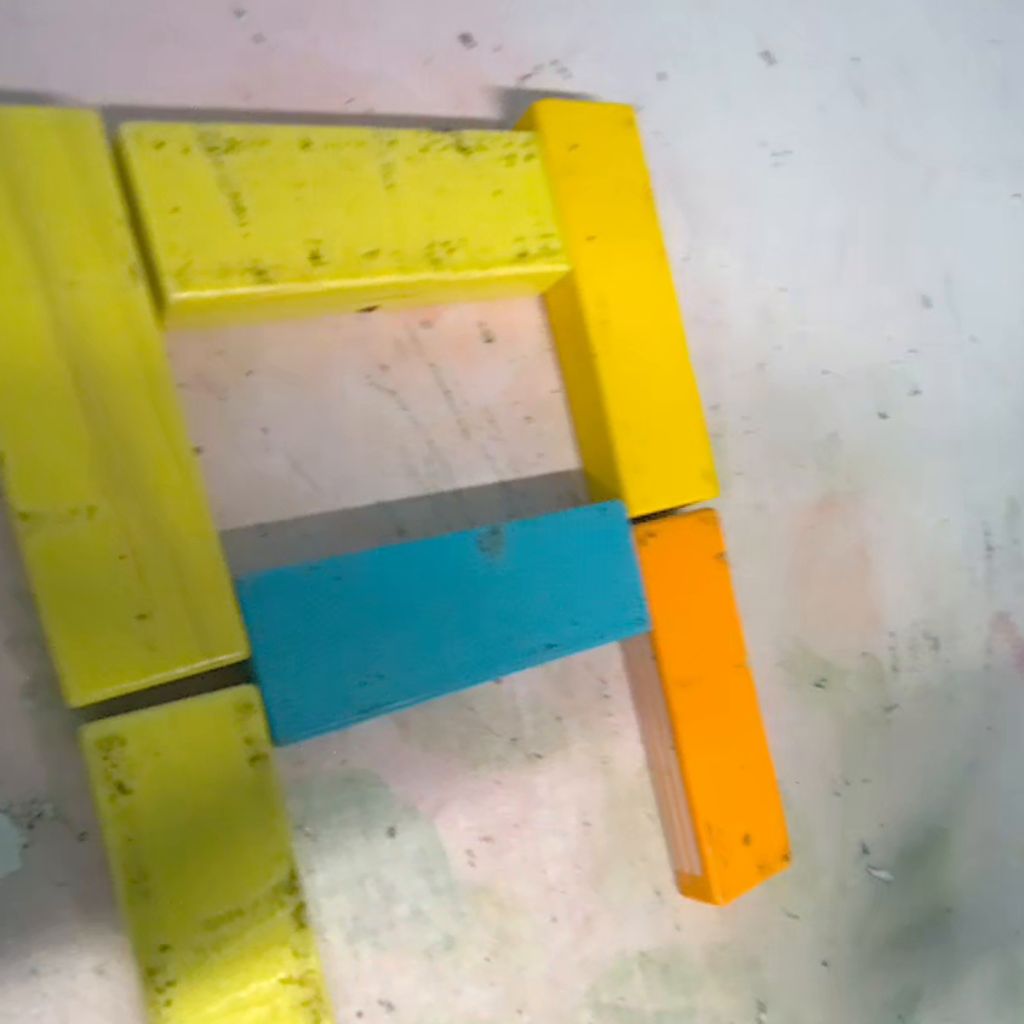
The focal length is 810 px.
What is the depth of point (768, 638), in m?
0.228
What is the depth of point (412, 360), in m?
0.179
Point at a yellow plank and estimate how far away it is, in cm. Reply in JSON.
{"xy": [241, 967], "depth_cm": 13.9}
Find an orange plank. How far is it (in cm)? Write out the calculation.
Pixel: (715, 704)
Edges: (640, 722), (756, 697)
Apparent size = sqrt((756 - 640)^2 + (722 - 697)^2) = 119 px
True size ≈ 3.1 cm
Depth = focal length * true size / apparent size = 810 * 3.1 / 119 = 21.1 cm
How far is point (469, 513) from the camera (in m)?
0.183
